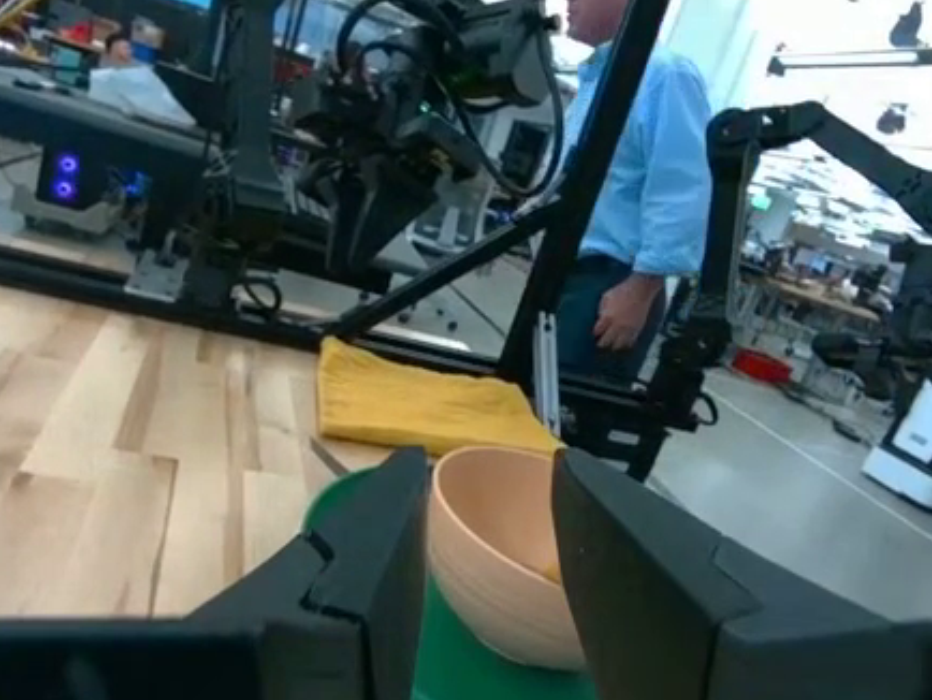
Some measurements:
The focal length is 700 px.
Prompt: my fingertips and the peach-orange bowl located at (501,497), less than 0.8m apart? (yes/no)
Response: yes

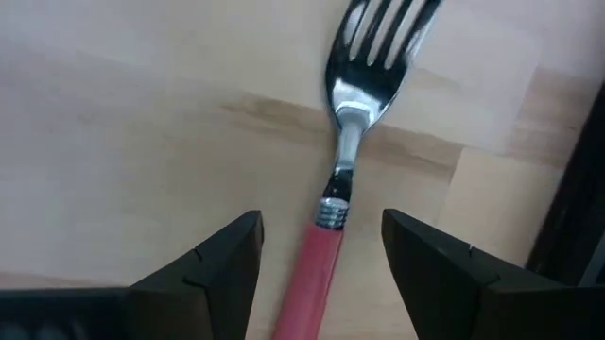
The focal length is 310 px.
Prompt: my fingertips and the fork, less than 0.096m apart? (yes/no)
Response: yes

